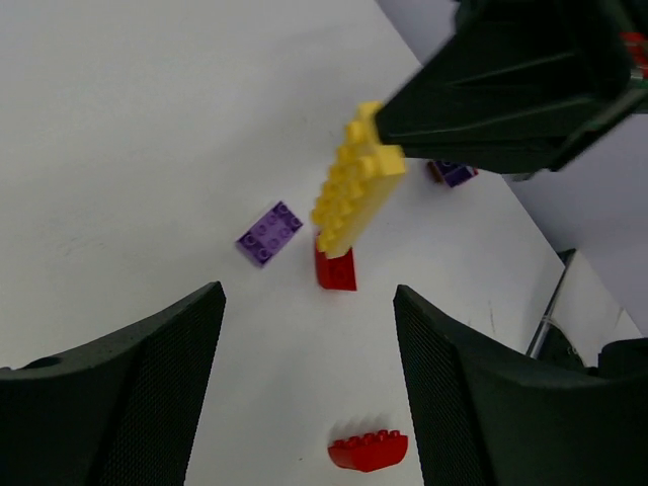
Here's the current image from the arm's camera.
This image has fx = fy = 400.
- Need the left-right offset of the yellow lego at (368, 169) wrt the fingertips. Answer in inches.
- right: 0.9in
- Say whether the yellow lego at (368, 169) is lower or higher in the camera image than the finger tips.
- higher
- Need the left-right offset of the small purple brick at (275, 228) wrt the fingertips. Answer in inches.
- left: 1.5in
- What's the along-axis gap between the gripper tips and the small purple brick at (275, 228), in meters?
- 0.155m
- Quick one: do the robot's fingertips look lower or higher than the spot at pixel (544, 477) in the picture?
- higher
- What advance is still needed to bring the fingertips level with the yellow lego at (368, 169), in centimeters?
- 3.0cm
